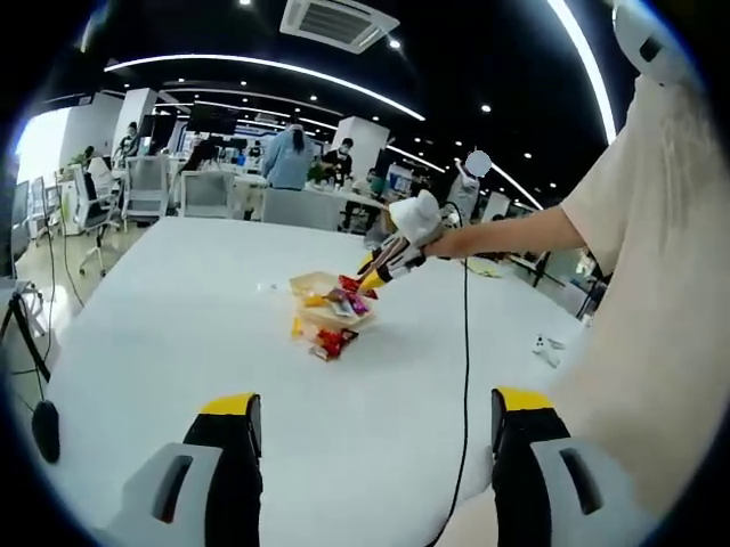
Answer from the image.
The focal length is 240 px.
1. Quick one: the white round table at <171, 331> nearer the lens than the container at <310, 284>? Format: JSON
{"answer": true}
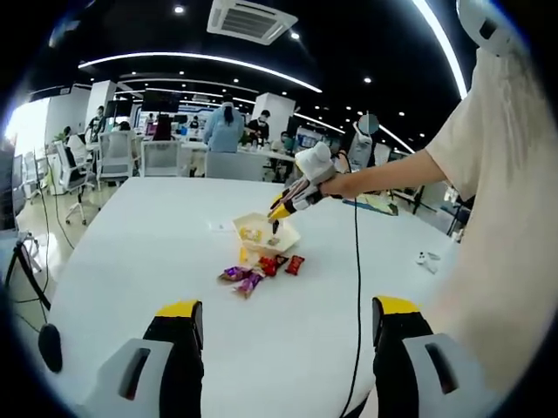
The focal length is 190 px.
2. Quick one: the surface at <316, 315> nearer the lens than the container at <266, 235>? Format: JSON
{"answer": true}
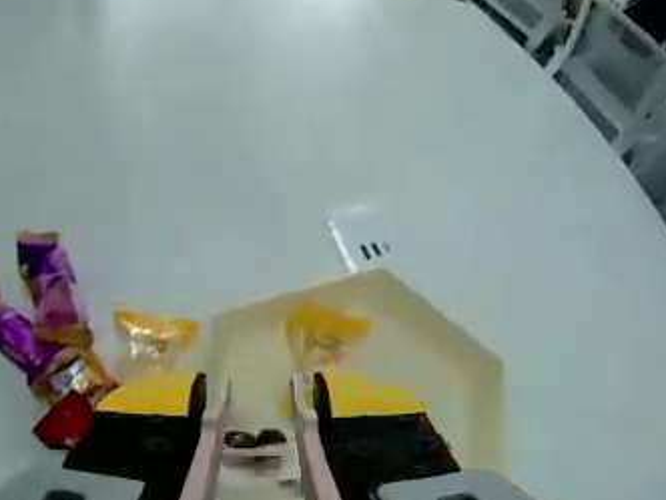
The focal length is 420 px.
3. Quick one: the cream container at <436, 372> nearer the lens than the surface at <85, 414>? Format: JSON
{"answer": false}
